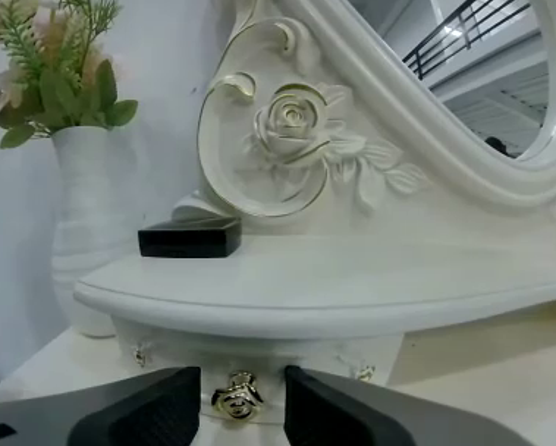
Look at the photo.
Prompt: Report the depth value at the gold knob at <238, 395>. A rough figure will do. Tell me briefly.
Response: The depth of the gold knob at <238, 395> is 0.10 meters.

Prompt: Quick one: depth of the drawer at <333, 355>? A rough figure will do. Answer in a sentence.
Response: The z-distance from the camera to the drawer at <333, 355> is 0.10 meters.

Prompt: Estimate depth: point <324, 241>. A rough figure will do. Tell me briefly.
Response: The distance between the lens and point <324, 241> is 0.18 meters.

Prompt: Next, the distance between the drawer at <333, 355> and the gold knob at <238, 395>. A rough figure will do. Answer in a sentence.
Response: In the real scene, the drawer at <333, 355> and the gold knob at <238, 395> are separated by 0.06 meters, point to point.

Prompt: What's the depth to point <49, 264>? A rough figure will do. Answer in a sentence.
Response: The estimated depth of point <49, 264> from the camera is 0.24 meters.

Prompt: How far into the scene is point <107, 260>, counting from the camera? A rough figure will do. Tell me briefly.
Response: Along the camera's viewing axis, point <107, 260> is 0.15 meters out.

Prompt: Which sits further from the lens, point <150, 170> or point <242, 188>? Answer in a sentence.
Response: Of the two, point <242, 188> and point <150, 170>, the farther is point <150, 170>.

